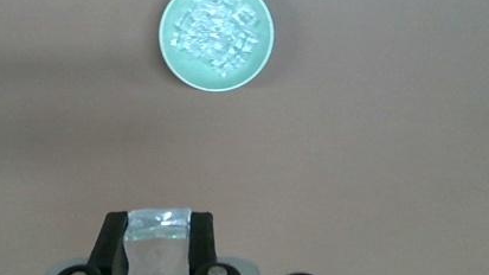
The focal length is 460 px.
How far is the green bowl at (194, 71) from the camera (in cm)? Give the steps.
True size ≈ 13.8 cm
Edges: (159, 34), (274, 34)
Size in pixels = 274 - 159 = 115 px
Distance = focal length * true size / size in pixels = 460 * 13.8 / 115 = 55.2 cm
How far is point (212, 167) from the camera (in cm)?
62.6
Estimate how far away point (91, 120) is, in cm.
61.9
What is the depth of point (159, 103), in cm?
61.2
